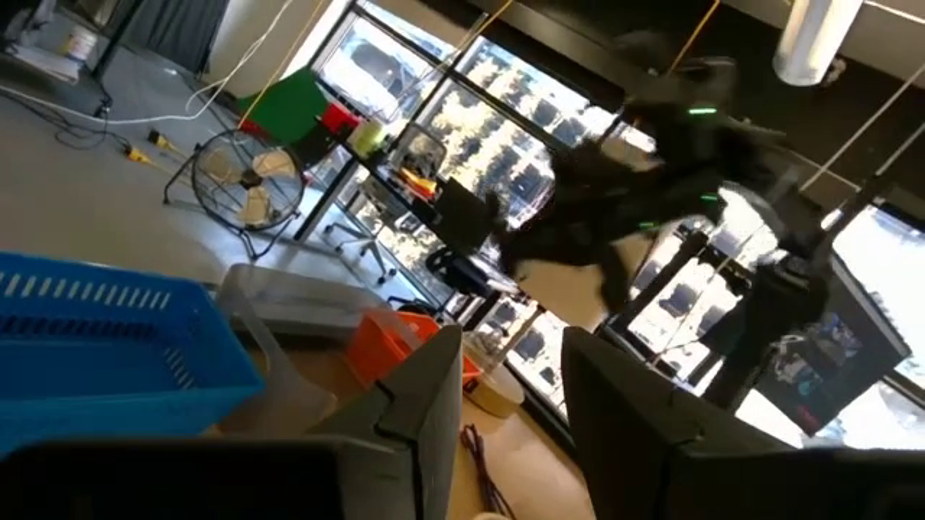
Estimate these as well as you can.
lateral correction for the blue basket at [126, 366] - left
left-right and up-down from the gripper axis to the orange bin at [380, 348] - left by 10 centimeters; down by 20 centimeters
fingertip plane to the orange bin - 35 centimeters
